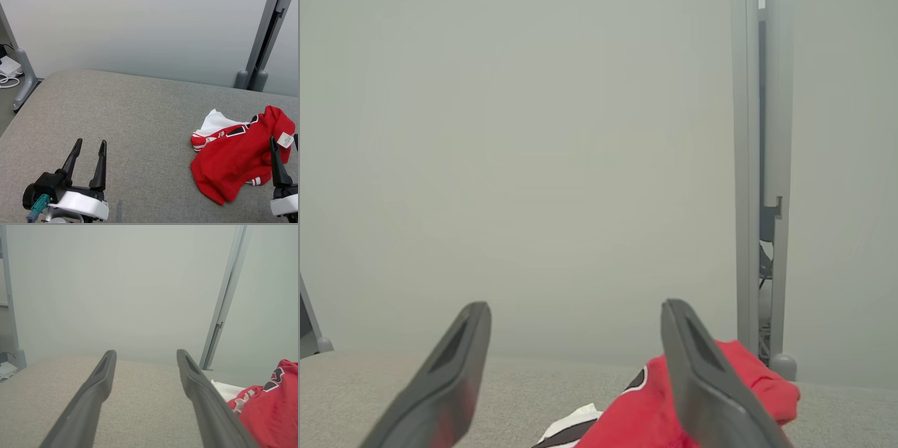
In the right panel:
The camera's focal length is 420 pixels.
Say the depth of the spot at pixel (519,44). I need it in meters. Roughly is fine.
0.67 metres
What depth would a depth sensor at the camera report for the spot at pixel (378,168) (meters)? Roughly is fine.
0.79 metres
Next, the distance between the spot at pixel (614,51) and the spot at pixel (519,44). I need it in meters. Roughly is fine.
0.15 metres
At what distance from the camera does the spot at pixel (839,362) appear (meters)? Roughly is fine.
0.67 metres
